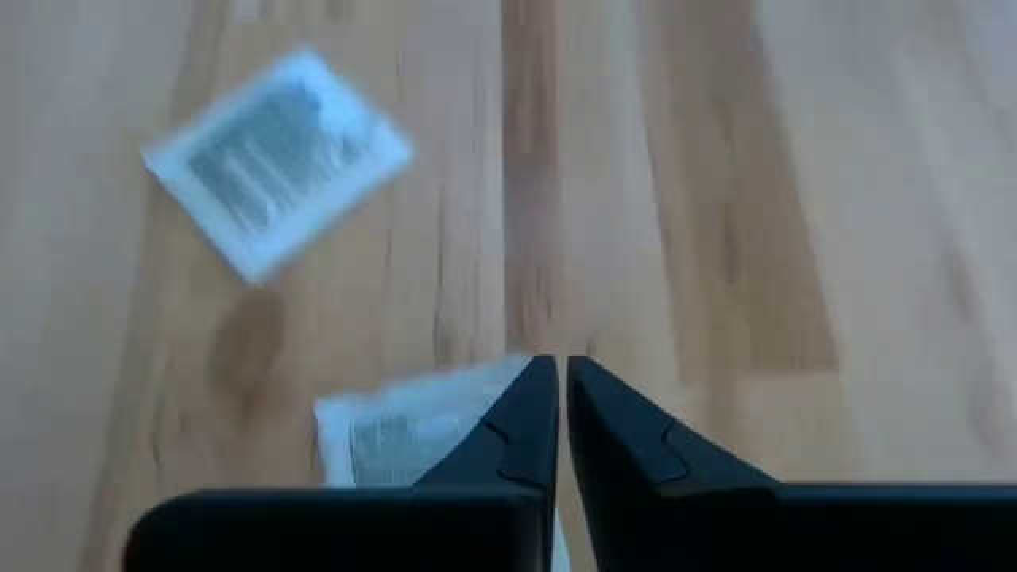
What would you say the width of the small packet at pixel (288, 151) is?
around 58 mm
